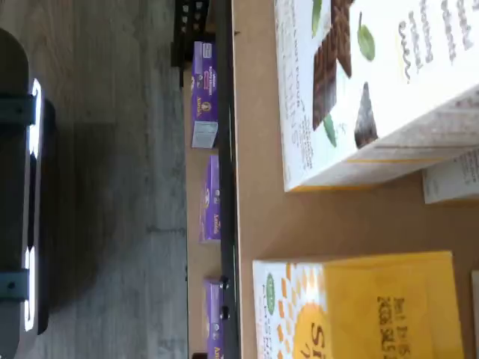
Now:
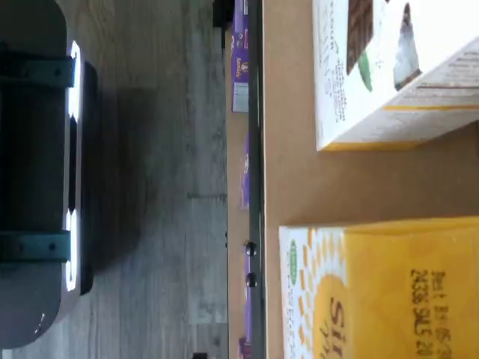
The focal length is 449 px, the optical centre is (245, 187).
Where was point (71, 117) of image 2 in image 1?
[31, 154]
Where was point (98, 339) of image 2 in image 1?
out of view
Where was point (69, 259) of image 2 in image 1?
[28, 298]
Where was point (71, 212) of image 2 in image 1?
[30, 249]
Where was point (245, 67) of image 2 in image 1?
[206, 107]
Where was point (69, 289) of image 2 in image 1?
[27, 328]
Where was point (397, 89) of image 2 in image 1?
[358, 147]
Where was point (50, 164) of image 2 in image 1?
[9, 201]
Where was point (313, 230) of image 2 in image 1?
[292, 265]
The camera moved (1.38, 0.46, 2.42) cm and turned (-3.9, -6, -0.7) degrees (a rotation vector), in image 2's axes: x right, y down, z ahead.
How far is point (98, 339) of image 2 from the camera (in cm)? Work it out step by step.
In image 1: out of view, so can't triangulate
Estimated depth ~ 94.7 cm
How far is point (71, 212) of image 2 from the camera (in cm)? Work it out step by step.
In image 1: (30, 249)
Lens distortion: small
With the camera's turn undone = (30, 249) rotated by (3.9, 6, 0.7) degrees = (86, 214)
Shift in x = 86 - 71 = 15 px
Pixels from centre = 86 - 245 = -159 px
Depth = (focal length * move right - pixels from centre * move ahead) / shift = (449 * 1.38 - (-159) * 2.42) / 15 = (619.62 - (-384.78)) / 15 = 1004.4 / 15 = 67.0 cm
